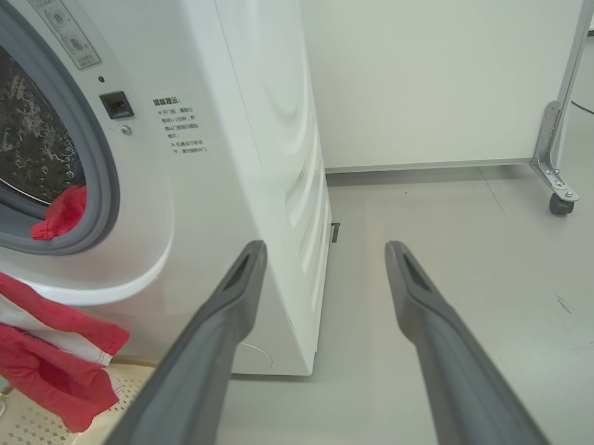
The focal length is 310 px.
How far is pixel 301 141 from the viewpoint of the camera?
20.98 inches

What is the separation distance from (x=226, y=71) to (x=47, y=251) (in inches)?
13.20

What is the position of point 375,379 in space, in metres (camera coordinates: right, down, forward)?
(0.131, 0.266, 0.490)

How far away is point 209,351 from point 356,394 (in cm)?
49.6

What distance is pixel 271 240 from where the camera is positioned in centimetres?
34.1

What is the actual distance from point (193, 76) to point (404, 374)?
514 millimetres

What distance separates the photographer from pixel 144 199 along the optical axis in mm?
324

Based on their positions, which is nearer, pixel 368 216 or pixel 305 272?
pixel 305 272

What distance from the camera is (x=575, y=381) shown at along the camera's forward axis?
0.422 meters

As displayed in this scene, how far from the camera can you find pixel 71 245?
1.257 ft

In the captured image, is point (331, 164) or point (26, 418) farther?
point (331, 164)

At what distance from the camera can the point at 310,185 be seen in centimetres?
58.4

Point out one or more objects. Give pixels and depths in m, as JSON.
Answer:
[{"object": "caster", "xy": [561, 204], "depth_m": 0.697}]

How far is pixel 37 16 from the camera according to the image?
0.239m

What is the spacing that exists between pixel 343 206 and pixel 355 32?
0.439 m

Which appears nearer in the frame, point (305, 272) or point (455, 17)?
point (305, 272)

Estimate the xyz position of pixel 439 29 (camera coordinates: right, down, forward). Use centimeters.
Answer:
(31.7, -43.4, 68.5)

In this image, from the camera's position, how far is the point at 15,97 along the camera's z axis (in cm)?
58.3
